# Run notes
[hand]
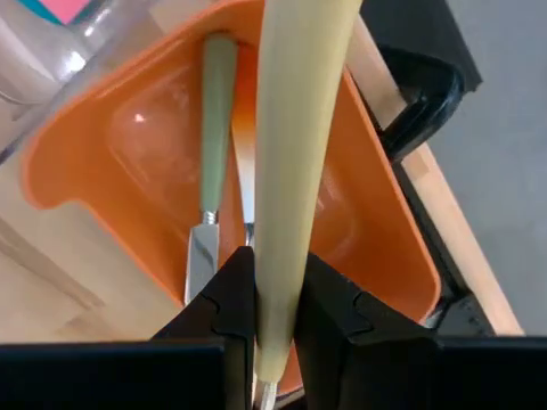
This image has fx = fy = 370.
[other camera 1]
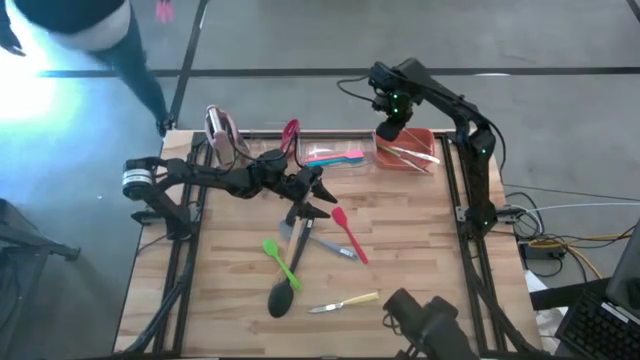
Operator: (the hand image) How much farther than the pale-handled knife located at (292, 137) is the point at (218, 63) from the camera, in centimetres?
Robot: 13.5 centimeters
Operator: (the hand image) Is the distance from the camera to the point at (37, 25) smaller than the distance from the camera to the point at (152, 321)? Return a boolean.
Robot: true
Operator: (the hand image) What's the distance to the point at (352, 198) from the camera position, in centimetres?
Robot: 25.9 centimeters
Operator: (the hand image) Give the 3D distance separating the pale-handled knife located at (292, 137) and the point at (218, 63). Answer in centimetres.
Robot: 15.3 centimeters
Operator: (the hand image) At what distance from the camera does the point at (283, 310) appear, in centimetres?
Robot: 8.4 centimeters
